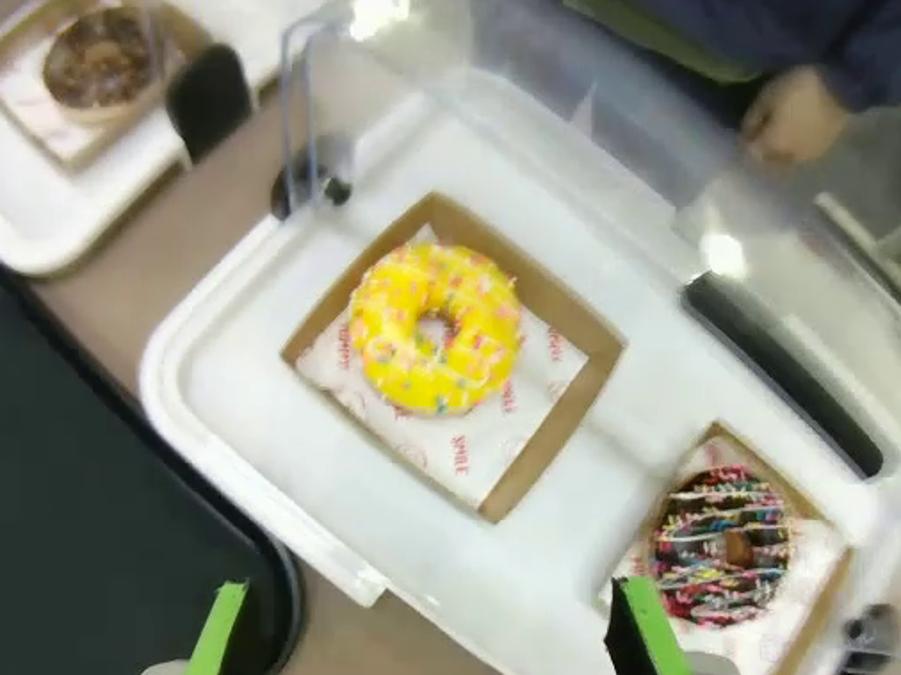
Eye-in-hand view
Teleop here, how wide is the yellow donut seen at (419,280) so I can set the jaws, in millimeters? 89 millimeters.
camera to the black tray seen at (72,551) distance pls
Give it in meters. 0.303 meters.
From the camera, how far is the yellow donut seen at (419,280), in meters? 0.335 meters.
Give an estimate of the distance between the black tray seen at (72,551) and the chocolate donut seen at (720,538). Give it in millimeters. 362 millimeters.
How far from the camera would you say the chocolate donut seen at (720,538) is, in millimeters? 334 millimeters.
